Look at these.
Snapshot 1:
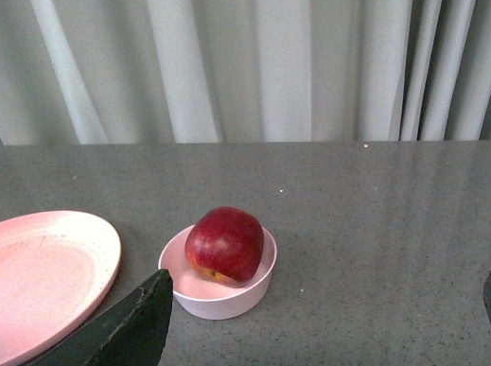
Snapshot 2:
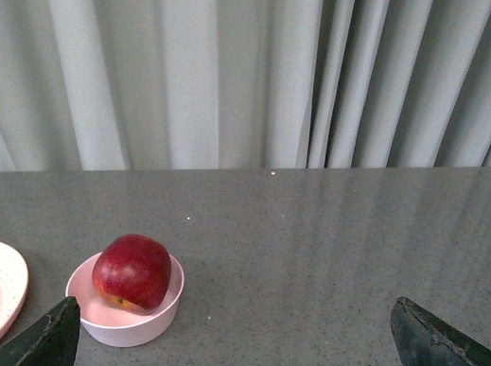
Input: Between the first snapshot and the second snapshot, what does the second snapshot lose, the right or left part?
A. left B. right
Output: A. left
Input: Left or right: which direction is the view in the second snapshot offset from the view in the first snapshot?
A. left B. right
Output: B. right
